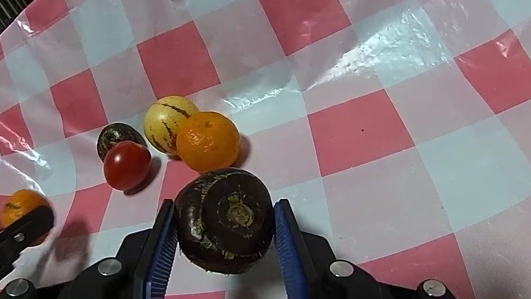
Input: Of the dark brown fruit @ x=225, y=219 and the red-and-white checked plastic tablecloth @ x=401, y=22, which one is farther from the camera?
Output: the red-and-white checked plastic tablecloth
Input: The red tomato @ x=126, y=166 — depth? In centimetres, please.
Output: 22.0 centimetres
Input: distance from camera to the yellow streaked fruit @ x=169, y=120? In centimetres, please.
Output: 21.5 centimetres
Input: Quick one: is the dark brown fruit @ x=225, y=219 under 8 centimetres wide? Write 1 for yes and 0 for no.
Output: 1
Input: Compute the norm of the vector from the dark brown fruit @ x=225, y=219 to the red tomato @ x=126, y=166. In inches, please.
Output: 5.3 inches
